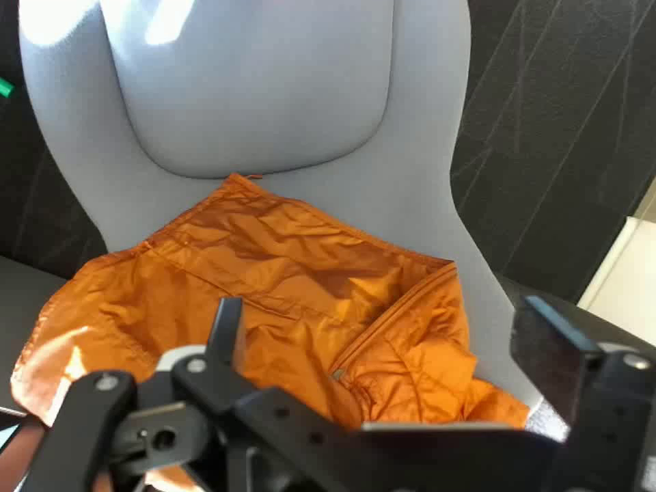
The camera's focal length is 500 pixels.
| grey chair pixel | [257, 89] |
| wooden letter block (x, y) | Wooden letter block not found |
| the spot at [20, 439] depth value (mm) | 624 |
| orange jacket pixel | [291, 253] |
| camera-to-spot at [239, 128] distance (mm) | 799 |
